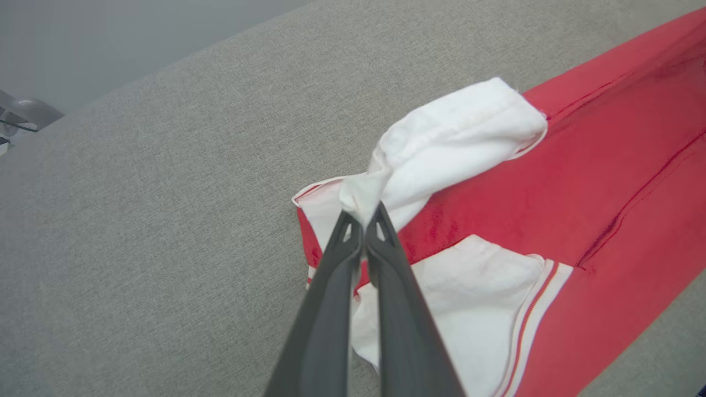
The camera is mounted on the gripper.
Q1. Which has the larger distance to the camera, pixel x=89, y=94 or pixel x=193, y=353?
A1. Pixel x=89, y=94.

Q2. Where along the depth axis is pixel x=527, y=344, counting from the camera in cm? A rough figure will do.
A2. 17 centimetres.

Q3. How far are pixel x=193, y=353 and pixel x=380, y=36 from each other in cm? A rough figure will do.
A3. 31 centimetres.

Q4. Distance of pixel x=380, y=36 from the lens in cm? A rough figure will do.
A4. 27 centimetres.

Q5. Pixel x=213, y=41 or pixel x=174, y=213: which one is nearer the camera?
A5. Pixel x=174, y=213.

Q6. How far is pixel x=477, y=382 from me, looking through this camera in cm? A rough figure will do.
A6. 16 centimetres.

